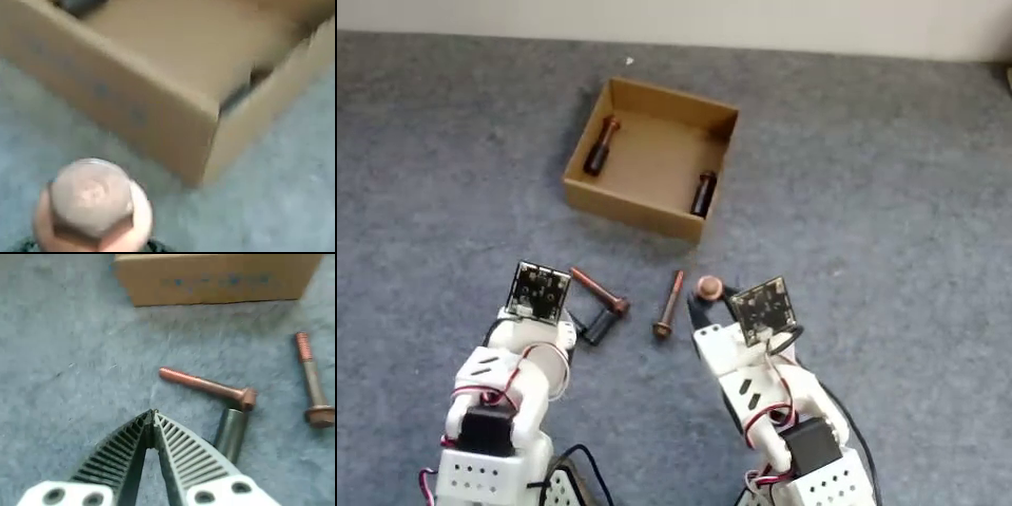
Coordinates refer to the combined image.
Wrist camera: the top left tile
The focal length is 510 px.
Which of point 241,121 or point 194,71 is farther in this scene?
point 194,71

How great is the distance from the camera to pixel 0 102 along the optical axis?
0.861ft

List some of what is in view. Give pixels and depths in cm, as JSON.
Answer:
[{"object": "box wall", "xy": [90, 68], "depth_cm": 23.1}, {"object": "copper bolt", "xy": [92, 203], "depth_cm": 9.1}]

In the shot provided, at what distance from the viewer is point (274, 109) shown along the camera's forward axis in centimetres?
26.2

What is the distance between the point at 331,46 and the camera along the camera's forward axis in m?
0.28

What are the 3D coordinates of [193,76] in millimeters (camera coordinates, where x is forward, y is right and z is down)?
(290, 15, -28)

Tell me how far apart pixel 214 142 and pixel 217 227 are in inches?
1.57

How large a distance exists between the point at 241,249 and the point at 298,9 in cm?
16.5

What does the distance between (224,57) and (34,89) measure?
11.2 cm

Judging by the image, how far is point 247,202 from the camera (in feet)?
0.76

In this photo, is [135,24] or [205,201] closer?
[205,201]

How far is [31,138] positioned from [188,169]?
0.08 metres

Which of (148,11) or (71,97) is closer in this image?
(71,97)

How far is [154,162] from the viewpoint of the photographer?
238 millimetres

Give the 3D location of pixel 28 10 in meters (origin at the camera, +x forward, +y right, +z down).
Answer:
(0.241, -0.066, -0.055)

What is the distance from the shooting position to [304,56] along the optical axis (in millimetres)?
248

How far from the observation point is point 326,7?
305mm

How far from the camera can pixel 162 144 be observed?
8.85 inches
